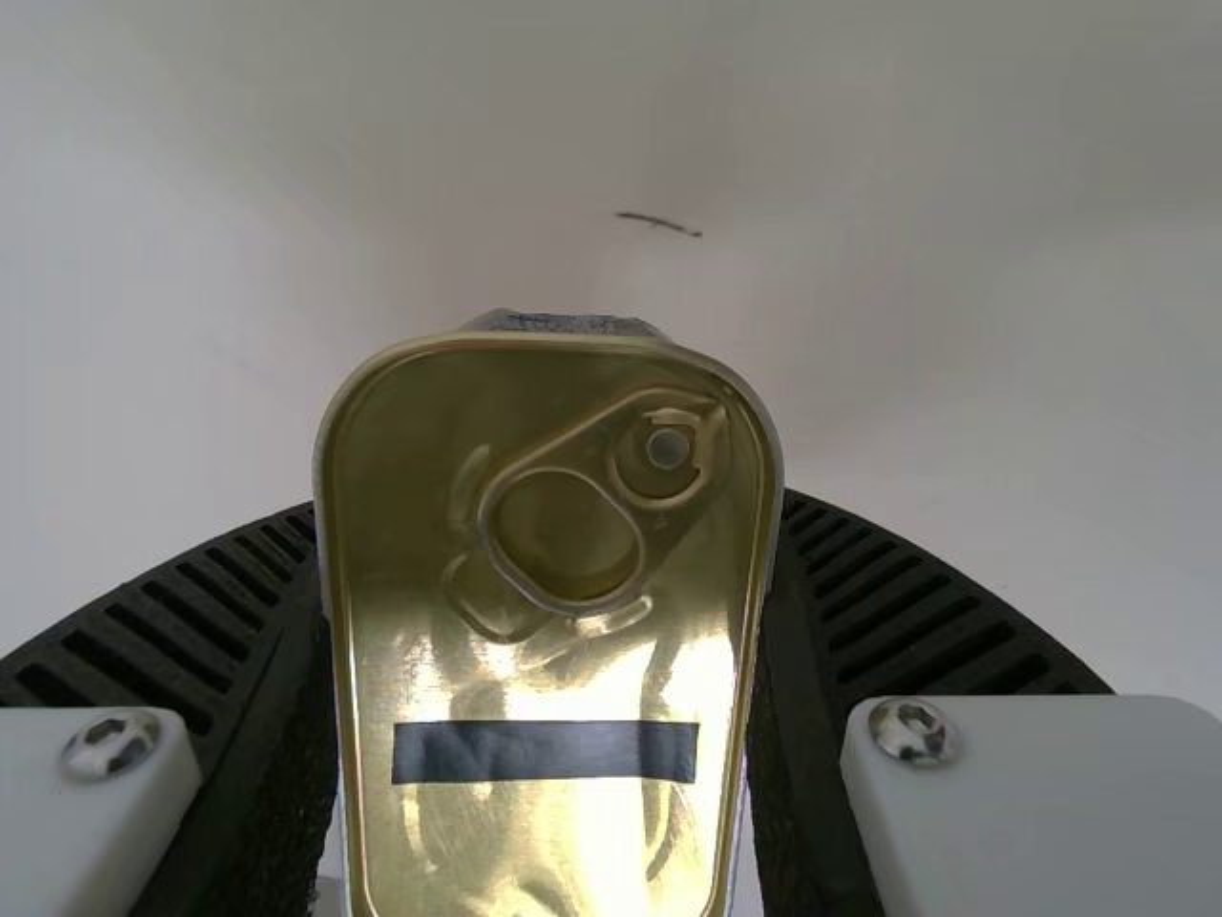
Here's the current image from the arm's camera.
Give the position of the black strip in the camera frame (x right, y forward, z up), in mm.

(-19, 92, -36)

